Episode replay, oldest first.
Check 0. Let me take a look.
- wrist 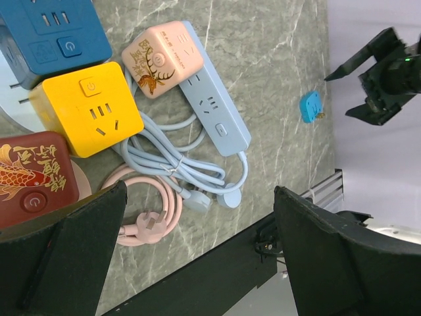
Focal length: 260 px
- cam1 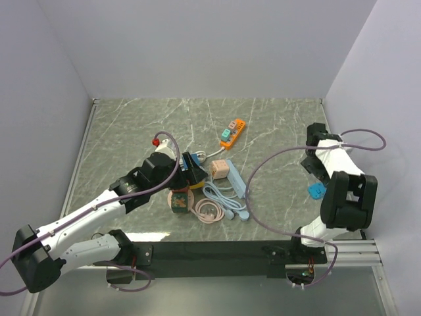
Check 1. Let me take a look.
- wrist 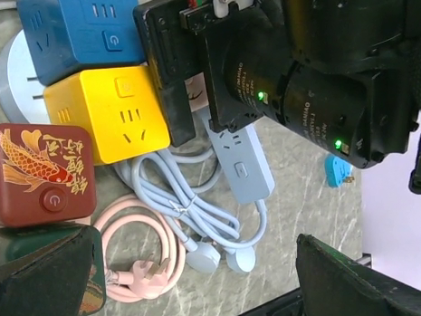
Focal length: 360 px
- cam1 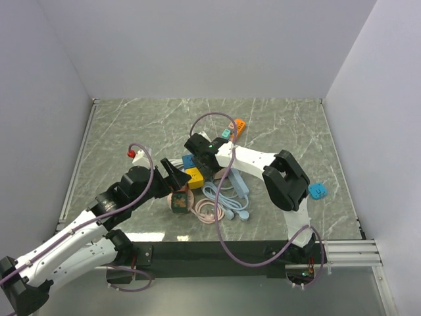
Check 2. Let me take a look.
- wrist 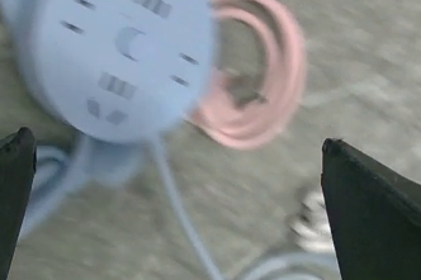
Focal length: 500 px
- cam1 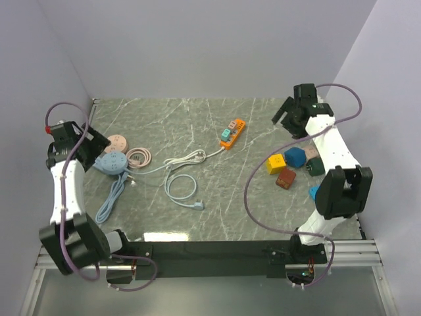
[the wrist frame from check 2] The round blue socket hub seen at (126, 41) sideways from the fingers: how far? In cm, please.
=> 3.0 cm to the left
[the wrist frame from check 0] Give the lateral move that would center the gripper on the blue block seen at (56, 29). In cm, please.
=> 9.8 cm to the left
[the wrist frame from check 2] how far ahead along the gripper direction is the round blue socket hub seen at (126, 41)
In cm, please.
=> 9.2 cm
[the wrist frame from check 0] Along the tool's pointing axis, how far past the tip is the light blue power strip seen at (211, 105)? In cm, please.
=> 17.5 cm
